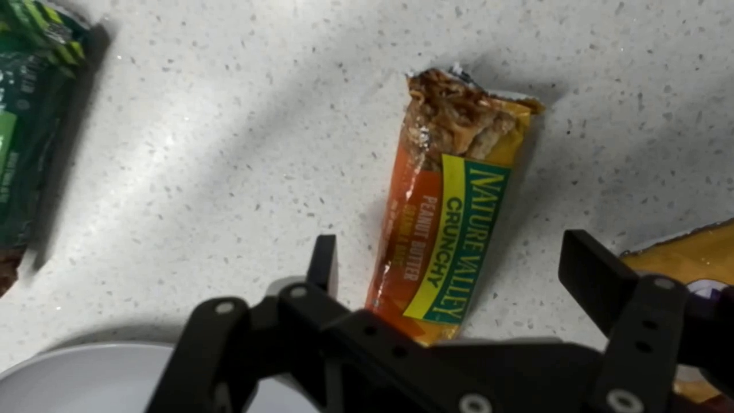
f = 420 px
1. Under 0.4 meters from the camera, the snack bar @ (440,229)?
Yes
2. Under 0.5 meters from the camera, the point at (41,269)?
Yes
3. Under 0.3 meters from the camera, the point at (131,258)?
Yes
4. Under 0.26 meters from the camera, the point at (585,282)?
Yes
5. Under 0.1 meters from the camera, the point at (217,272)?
No
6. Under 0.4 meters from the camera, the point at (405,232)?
Yes
